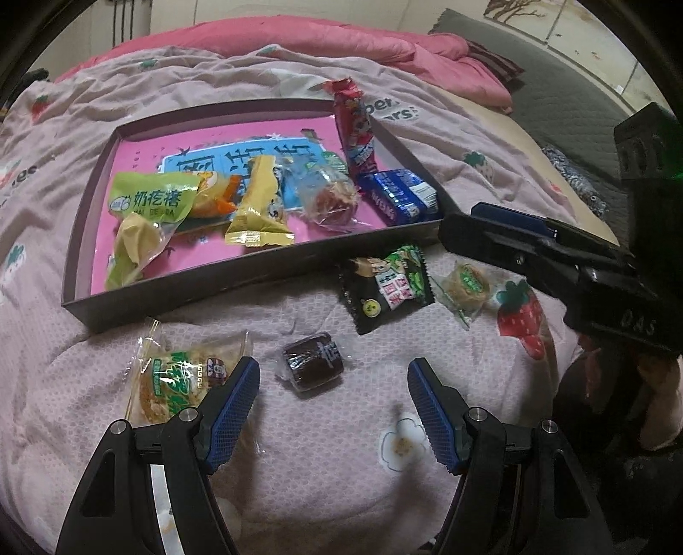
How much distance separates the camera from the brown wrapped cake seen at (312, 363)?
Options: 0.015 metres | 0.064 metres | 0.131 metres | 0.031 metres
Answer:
0.131 metres
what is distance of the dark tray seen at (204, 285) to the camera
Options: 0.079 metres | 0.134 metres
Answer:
0.134 metres
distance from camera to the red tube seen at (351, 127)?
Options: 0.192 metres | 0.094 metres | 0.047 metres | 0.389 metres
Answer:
0.192 metres
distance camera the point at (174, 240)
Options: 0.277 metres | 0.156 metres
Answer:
0.156 metres
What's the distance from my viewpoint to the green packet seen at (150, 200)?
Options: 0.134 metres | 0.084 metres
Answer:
0.134 metres
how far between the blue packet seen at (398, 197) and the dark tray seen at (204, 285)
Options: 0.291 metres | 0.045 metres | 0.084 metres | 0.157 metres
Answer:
0.157 metres
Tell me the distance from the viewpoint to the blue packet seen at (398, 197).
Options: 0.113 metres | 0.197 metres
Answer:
0.197 metres
